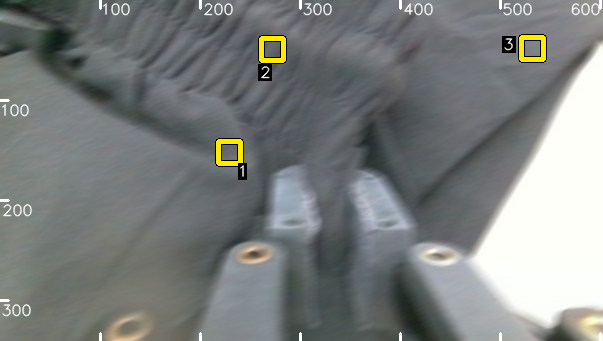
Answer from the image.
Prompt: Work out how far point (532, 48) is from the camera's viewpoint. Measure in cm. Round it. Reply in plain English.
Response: About 17 centimeters from the camera.

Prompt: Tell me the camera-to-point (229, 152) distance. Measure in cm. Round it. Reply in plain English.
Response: Around 14 centimeters.

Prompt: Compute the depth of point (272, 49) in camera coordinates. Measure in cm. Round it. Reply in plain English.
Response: Point (272, 49) sits about 14 centimeters away.

